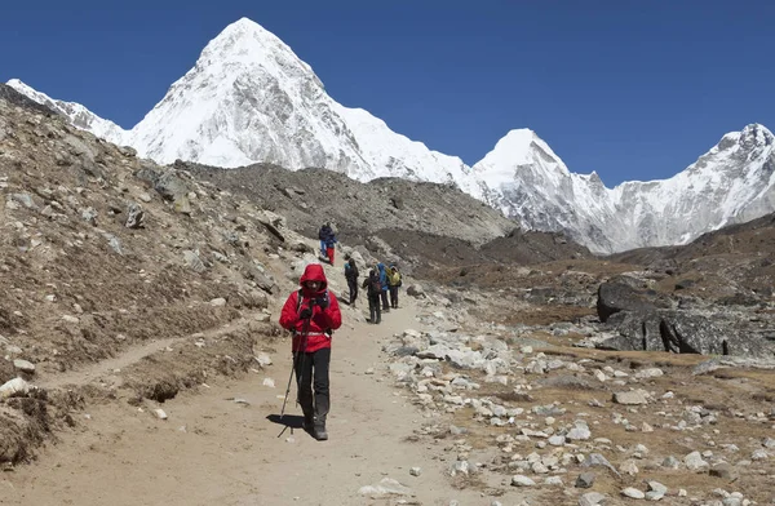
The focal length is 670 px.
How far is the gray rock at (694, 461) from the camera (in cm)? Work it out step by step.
Edges: (688, 453), (701, 470)
Actual size ≈ 27.1 cm
Size in the image = √((701 - 688)² + (470 - 453)²) = 21 px
Depth = focal length · actual size / size in the image = 670 · 27.1 / 21 = 864.6 cm
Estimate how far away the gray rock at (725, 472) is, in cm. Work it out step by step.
Edges: (709, 467), (738, 475)
Actual size ≈ 36.5 cm
Size in the image = √((738 - 709)² + (475 - 467)²) = 30 px
Depth = focal length · actual size / size in the image = 670 · 36.5 / 30 = 815.2 cm
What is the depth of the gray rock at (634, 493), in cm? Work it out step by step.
Edges: (620, 490), (645, 497)
Actual size ≈ 27.8 cm
Size in the image = √((645 - 620)² + (497 - 490)²) = 26 px
Depth = focal length · actual size / size in the image = 670 · 27.8 / 26 = 716.4 cm
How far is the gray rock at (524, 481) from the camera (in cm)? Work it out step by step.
Edges: (511, 482), (535, 483)
Actual size ≈ 29.3 cm
Size in the image = √((535 - 511)² + (483 - 482)²) = 24 px
Depth = focal length · actual size / size in the image = 670 · 29.3 / 24 = 818.0 cm
